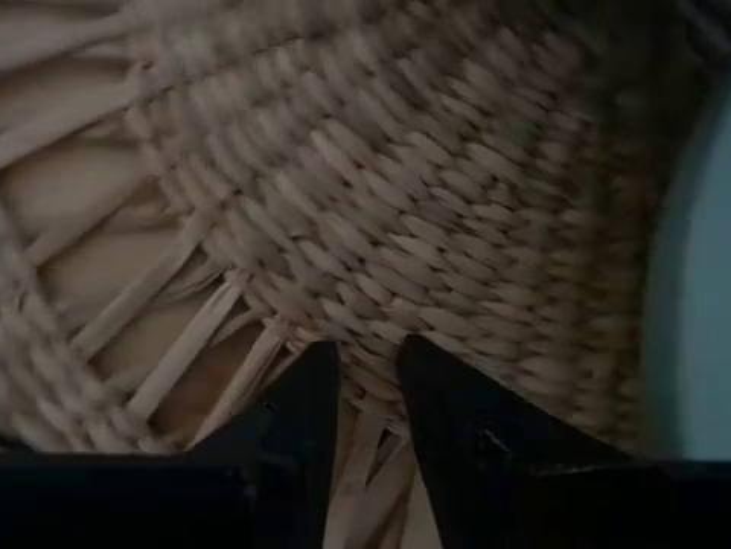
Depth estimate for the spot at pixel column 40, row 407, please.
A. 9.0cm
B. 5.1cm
A
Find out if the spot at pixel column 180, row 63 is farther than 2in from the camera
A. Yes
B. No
A
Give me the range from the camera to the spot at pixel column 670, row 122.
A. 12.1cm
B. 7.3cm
A
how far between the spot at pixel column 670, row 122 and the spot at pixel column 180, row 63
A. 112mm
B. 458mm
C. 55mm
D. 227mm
A
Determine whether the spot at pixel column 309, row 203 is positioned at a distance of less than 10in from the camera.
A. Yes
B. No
A
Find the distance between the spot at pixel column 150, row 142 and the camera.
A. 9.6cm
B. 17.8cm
A
